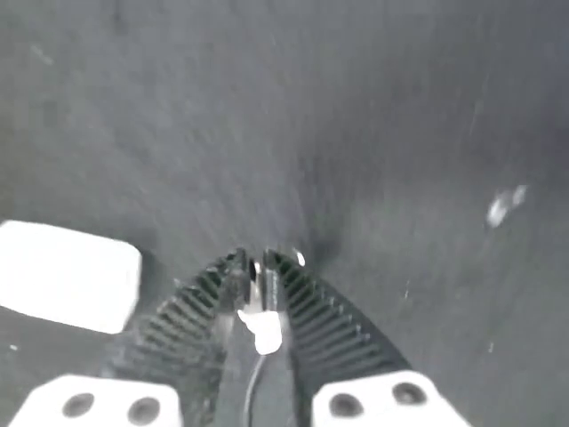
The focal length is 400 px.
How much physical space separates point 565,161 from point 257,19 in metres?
0.10

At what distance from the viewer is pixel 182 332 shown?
0.302 feet

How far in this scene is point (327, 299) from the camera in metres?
0.10

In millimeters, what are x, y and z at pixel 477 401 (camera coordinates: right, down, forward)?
(88, 86, 180)

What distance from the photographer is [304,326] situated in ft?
0.31

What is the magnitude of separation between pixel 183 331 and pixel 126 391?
0.02 m

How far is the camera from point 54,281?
156mm

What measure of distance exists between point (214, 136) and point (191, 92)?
0.01m

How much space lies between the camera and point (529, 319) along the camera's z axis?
157 millimetres

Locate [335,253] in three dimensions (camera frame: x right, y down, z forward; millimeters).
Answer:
(21, 17, 150)

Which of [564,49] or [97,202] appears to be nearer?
[564,49]

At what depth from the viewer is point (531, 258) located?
0.14m

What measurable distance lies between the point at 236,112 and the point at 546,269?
0.404 feet

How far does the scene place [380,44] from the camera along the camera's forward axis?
116 mm

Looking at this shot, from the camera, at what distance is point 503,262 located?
0.480 feet

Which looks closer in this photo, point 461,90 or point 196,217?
point 461,90
